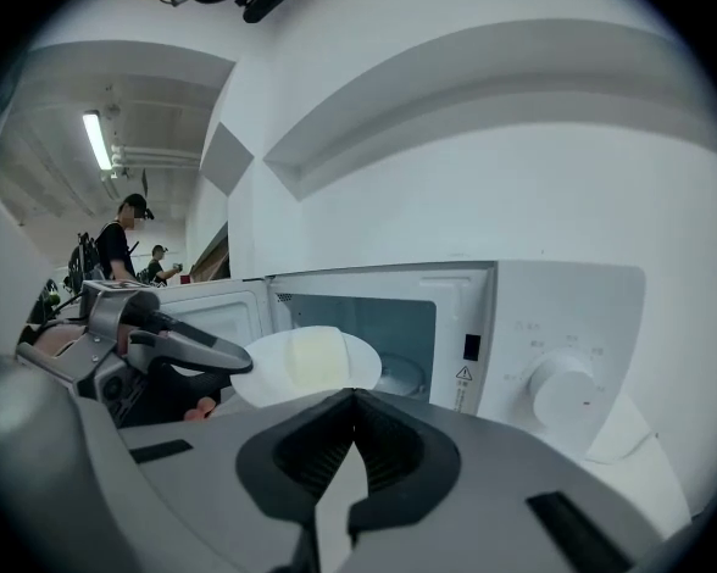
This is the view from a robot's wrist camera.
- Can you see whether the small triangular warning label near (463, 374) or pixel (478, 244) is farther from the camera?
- Pixel (478, 244), it's more distant.
